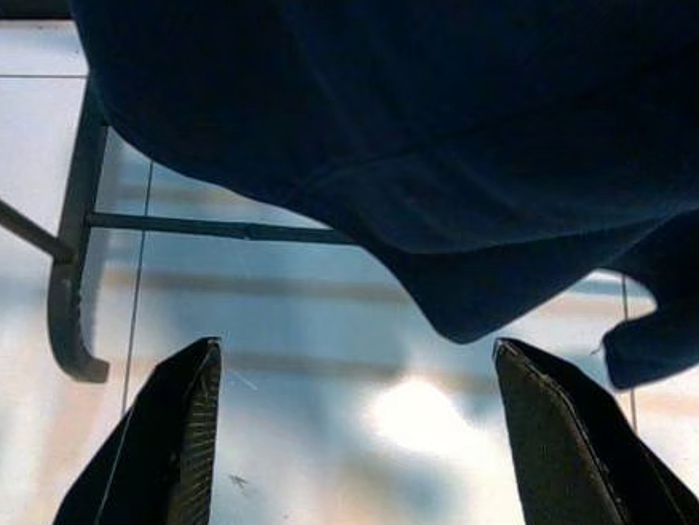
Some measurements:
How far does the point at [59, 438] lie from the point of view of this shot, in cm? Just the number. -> 68.8
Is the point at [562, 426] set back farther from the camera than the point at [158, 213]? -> no
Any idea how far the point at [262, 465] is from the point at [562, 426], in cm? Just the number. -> 63.3
